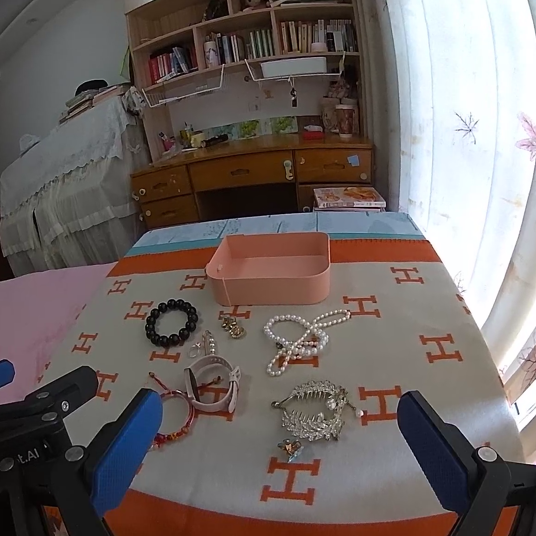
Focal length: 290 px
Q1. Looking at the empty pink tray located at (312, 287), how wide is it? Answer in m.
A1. It's about 0.218 metres across.

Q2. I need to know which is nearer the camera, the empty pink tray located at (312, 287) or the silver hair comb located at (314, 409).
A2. The silver hair comb is closer to the camera.

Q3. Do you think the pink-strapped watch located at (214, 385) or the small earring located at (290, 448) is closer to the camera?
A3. The small earring is closer.

